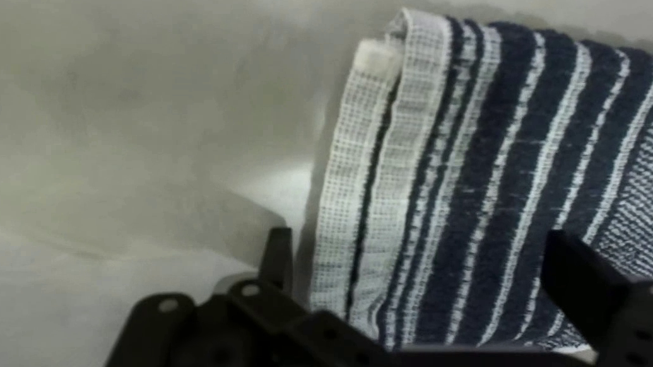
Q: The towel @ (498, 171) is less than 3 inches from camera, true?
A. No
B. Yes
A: A
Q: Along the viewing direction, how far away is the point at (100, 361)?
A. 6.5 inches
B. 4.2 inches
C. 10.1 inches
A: A
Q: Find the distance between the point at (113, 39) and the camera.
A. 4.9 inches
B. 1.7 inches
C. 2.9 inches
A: A
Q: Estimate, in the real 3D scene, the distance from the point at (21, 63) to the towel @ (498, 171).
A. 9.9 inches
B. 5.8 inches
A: B
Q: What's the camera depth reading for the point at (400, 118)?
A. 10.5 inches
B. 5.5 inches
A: B
